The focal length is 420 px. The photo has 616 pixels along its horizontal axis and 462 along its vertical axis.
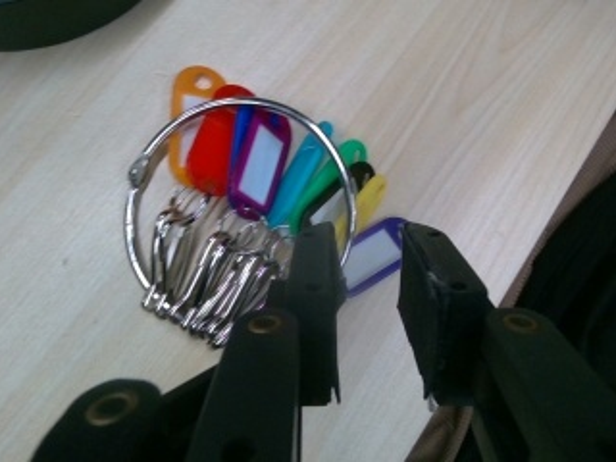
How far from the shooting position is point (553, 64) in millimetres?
203

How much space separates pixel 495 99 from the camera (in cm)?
19.6

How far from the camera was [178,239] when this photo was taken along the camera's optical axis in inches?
6.43

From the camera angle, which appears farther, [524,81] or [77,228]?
[524,81]

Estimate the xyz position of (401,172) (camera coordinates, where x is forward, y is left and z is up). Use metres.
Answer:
(0.185, -0.042, 0.026)

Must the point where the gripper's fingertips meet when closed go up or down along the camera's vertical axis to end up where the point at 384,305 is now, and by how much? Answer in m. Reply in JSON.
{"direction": "down", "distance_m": 0.025}

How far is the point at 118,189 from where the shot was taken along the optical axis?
160 millimetres

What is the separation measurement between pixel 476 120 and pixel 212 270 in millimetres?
138

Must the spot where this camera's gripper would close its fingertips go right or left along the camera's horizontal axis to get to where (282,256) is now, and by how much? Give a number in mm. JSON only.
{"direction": "left", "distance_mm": 25}

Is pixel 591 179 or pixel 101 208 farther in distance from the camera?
pixel 591 179

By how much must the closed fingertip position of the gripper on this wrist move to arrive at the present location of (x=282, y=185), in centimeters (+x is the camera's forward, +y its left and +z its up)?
(5.0, 2.5, 2.5)

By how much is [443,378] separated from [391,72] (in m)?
0.145

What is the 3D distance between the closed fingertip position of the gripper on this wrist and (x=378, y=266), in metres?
0.067

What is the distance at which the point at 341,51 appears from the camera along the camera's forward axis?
180 mm

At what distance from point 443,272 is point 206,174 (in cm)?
10.0

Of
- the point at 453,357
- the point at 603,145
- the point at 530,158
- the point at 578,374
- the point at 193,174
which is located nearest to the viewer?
the point at 578,374

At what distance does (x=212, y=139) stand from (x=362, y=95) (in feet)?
0.228

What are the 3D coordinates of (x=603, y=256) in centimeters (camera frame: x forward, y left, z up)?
(25.3, -18.6, -1.6)

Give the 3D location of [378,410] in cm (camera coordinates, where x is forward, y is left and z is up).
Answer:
(18.1, -3.1, -7.9)

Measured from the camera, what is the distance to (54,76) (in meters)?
0.156

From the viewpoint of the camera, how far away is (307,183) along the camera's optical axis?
0.162 metres

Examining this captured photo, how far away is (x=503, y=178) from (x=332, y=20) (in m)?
0.107

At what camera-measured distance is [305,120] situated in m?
0.166

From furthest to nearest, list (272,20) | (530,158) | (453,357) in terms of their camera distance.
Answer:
(530,158) > (272,20) > (453,357)

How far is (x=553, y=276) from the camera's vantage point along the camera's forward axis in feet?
0.847

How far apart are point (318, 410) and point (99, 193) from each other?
0.403ft

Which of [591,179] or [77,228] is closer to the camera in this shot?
[77,228]
